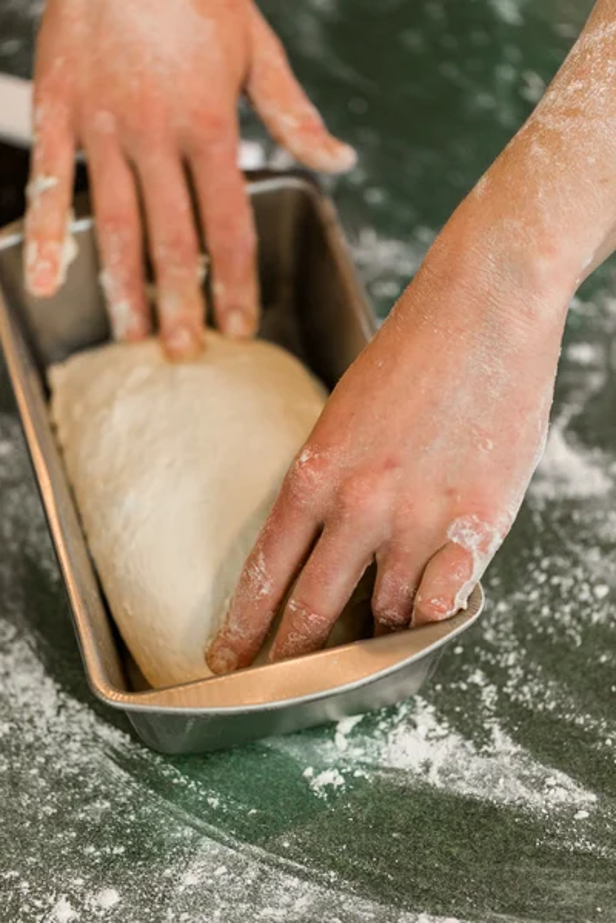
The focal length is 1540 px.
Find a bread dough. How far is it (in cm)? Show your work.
Position in the image: (179, 480)
Opposite edges: (151, 683), (210, 333)
Span in the image = sqrt((210 - 151)^2 + (683 - 333)^2) = 355 px
Actual span: about 14.0 cm
Depth = focal length * actual span / span in the image = 1540 * 14.0 / 355 = 60.7 cm
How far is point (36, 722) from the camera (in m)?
0.591
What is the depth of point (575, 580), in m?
0.638
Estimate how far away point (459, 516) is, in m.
0.513
